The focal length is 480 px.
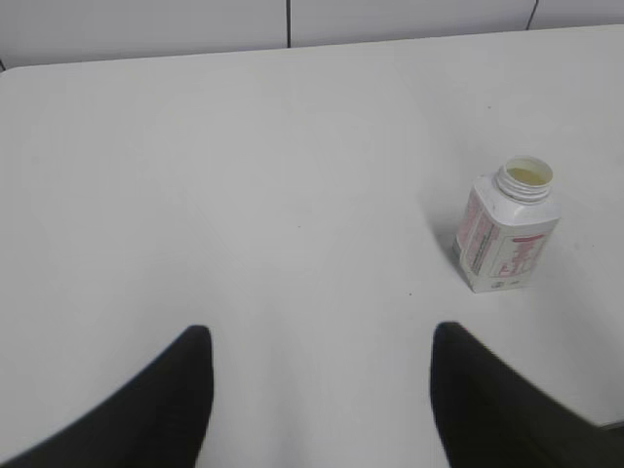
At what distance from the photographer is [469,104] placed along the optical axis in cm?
59.2

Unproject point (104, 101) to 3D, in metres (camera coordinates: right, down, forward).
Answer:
(-0.258, -0.146, 0.592)

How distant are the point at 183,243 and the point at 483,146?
1.112 feet

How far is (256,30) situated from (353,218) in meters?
0.358

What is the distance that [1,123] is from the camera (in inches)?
22.00

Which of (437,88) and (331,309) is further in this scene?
(437,88)

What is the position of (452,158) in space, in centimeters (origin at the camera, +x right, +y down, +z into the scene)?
(15.1, -6.8, 52.3)

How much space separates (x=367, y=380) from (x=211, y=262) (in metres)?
0.170

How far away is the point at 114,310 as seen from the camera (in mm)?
394

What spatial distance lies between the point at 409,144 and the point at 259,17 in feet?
0.958

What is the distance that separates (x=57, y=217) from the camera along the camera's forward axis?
0.462m

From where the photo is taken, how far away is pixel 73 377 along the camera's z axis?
0.356 metres

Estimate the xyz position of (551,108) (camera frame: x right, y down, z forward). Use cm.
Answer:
(28.6, -13.5, 58.5)

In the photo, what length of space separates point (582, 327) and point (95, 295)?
39.5 centimetres

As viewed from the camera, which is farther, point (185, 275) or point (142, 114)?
point (142, 114)

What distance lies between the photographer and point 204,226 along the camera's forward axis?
1.494 ft

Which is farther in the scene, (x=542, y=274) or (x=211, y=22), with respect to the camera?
(x=211, y=22)

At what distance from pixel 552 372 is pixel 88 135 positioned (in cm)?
51.8

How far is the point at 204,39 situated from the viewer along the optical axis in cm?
67.3

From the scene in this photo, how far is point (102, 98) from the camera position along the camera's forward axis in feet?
1.958

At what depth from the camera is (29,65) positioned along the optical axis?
0.657 m
